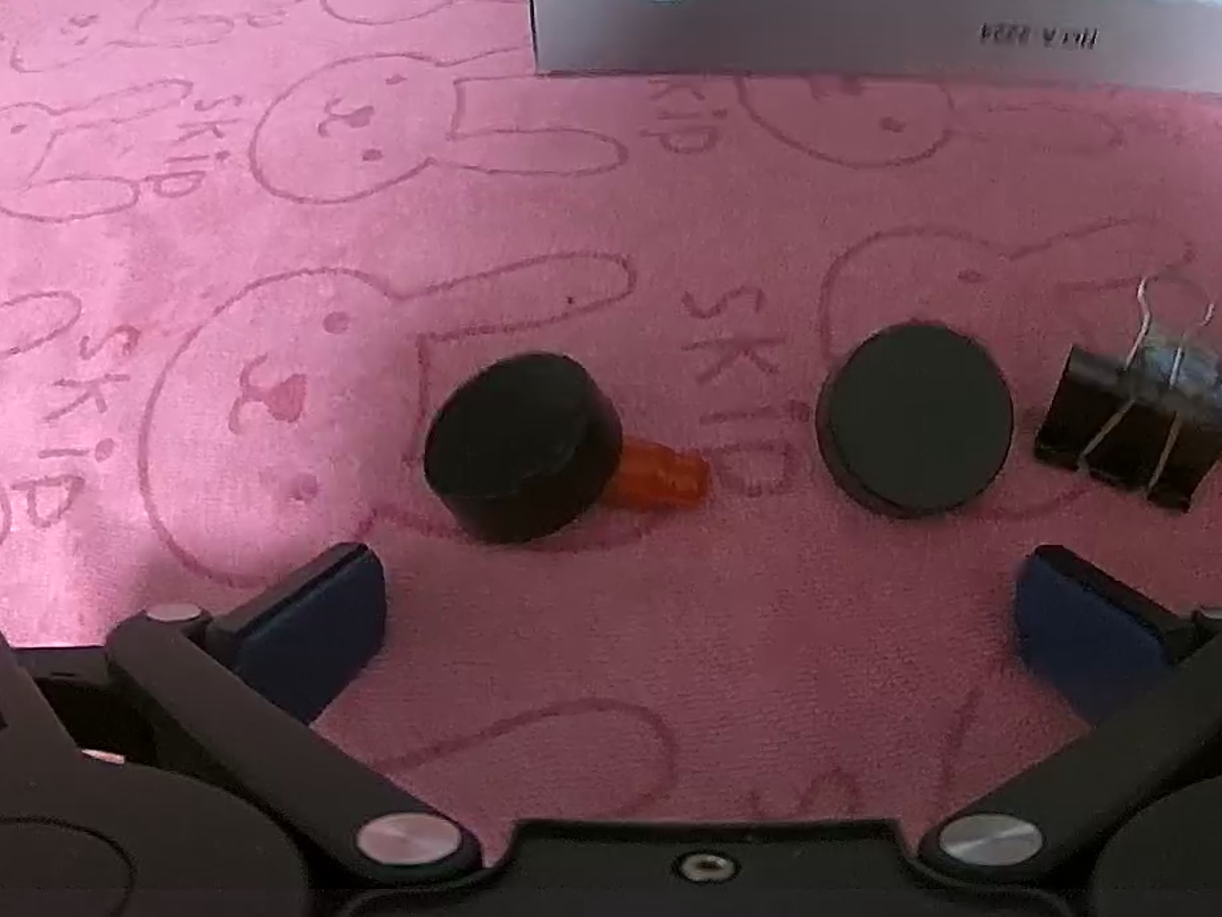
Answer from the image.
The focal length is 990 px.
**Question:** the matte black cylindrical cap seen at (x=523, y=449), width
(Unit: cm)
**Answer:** About 3.2 cm, judging by the image.

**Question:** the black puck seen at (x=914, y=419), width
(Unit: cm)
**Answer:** About 3.4 cm, judging by the image.

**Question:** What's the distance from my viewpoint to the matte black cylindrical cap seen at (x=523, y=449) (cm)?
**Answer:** Its depth is about 16.0 cm.

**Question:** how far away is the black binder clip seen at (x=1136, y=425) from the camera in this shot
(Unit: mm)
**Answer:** I'd estimate 164 mm.

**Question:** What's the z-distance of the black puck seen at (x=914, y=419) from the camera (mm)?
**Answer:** The black puck seen at (x=914, y=419) sits about 164 mm away.

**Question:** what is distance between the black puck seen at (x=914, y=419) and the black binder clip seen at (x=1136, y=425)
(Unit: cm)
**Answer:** approx 4.1 cm

